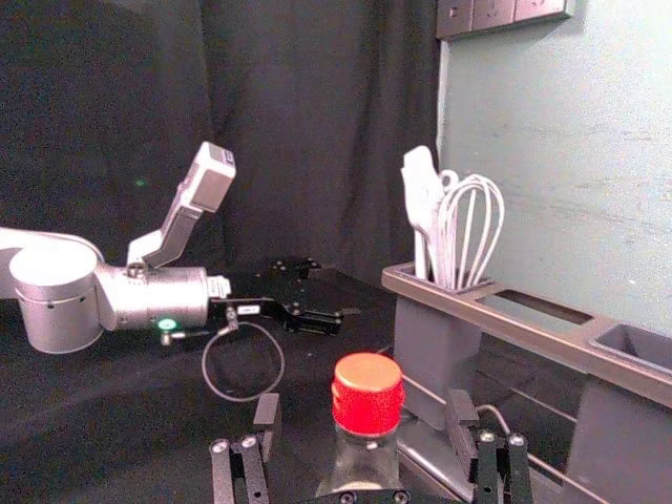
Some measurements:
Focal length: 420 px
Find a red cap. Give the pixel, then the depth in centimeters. x=368, y=394, 16.5 cm
